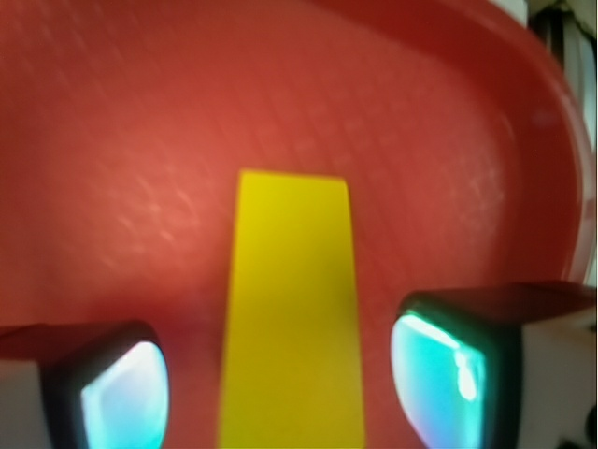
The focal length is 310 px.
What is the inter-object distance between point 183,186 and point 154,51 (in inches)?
1.76

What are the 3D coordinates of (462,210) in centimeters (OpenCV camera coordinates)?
(6.3, -0.7, 10.7)

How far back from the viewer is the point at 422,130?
104 mm

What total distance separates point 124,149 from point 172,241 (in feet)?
0.11

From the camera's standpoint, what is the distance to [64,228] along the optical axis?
0.295 feet

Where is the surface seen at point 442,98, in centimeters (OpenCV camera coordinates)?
(5.5, -4.5, 10.4)

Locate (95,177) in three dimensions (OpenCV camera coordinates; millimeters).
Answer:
(-58, -16, 92)

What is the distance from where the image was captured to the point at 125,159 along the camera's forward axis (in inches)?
3.69

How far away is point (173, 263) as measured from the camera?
0.10 metres

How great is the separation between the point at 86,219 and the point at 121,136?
2.8 cm

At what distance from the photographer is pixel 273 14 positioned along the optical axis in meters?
0.10

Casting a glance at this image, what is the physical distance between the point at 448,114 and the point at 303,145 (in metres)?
0.05

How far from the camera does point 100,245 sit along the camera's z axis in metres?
0.09

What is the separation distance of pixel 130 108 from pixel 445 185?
0.11m

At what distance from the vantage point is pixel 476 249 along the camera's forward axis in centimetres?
10.7

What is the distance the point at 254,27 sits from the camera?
0.321ft

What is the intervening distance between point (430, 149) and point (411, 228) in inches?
1.11

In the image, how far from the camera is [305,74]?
3.96 inches
